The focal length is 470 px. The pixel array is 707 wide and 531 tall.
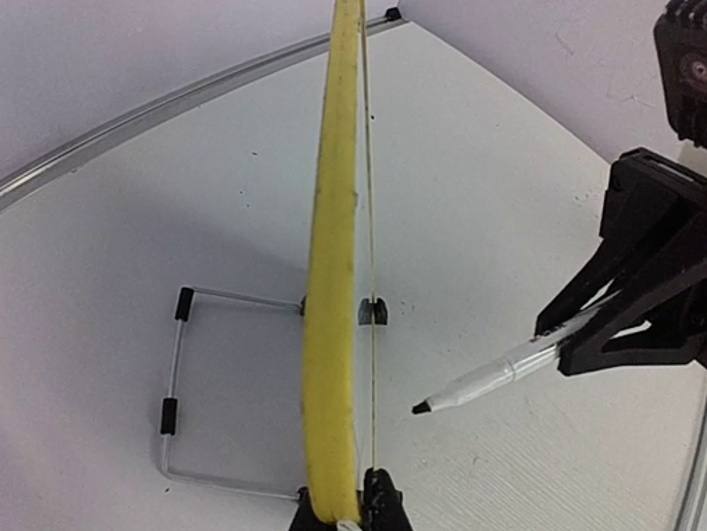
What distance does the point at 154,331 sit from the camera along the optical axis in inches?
13.81

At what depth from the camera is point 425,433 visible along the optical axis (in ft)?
1.21

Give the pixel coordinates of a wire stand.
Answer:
[174,395]

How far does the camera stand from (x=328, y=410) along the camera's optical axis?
0.05 meters

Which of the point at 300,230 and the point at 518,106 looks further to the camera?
the point at 518,106

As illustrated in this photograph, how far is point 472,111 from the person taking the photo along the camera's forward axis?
648 millimetres

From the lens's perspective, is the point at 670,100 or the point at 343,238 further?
the point at 670,100

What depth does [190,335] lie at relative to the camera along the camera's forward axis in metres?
0.36

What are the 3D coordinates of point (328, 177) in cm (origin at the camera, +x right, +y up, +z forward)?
(-0.4, 1.3, 6.9)

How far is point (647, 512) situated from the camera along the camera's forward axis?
0.37 metres

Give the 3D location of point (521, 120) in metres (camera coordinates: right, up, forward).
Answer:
(0.261, 0.223, 0.678)

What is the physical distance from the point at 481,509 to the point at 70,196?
45.8cm

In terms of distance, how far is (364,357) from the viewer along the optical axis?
1.283 feet

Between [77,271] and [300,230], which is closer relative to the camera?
[77,271]

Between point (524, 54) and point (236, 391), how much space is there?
0.71 meters

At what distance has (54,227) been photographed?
0.37 metres

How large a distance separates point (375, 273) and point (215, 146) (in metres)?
0.21

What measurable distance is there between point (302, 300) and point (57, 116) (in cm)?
32.5
